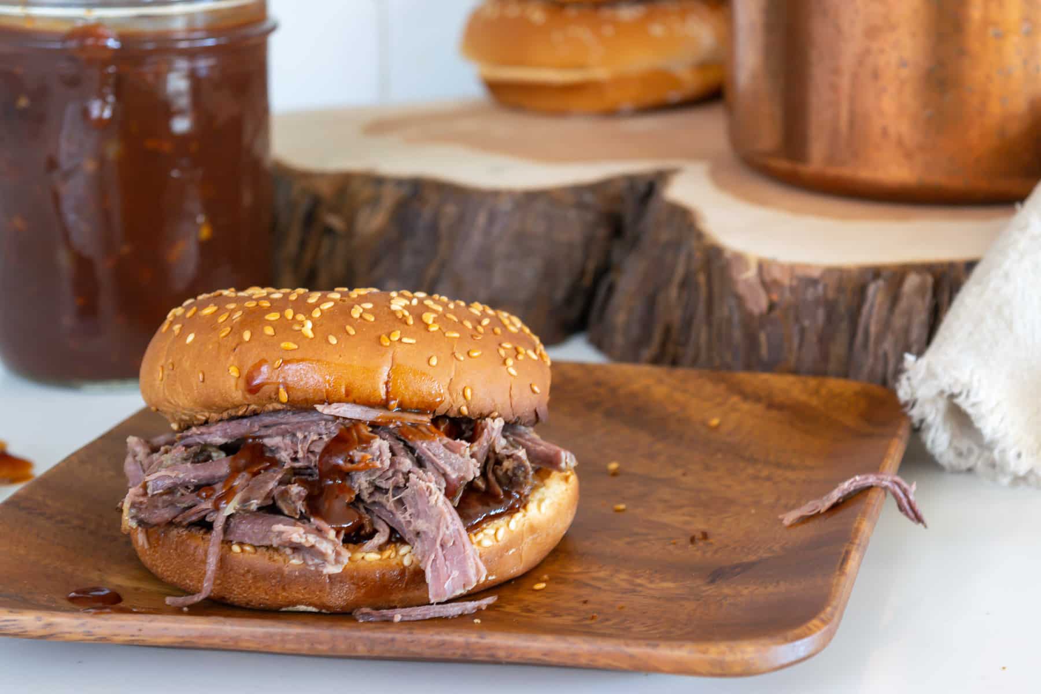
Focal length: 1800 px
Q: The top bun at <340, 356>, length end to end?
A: approx. 98 mm
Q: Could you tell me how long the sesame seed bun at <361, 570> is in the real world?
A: approx. 96 mm
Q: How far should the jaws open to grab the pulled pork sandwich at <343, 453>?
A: approx. 107 mm
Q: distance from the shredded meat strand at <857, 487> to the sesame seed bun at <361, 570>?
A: approx. 136 mm
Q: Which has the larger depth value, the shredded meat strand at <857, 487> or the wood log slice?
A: the wood log slice
